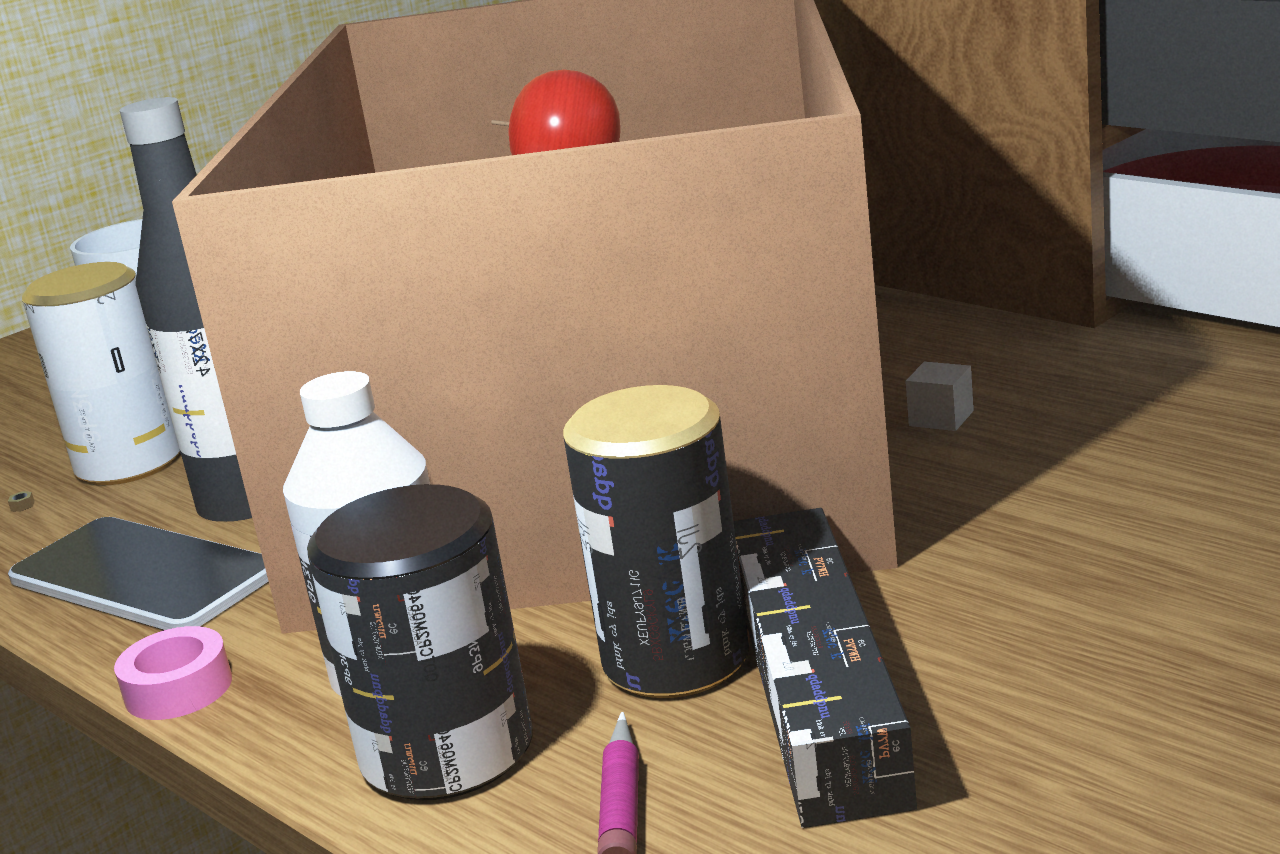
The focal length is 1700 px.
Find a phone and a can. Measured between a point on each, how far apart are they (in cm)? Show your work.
Phone: pixel (143, 573), depth ≈ 89.0 cm
Can: pixel (422, 640), depth ≈ 65.2 cm
Difference in the image plane ≈ 17.7 cm
Depth difference = 89.0 − 65.2 = 23.8 cm
Distance = √(difference in the image plane² + depth difference²) = √(17.7² + 23.8²) = 29.7 cm
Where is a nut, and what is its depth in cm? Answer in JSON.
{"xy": [21, 501], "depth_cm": 100.3}
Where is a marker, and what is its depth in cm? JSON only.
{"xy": [619, 793], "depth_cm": 64.9}
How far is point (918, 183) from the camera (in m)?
1.101
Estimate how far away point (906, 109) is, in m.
1.085
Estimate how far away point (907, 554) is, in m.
0.817
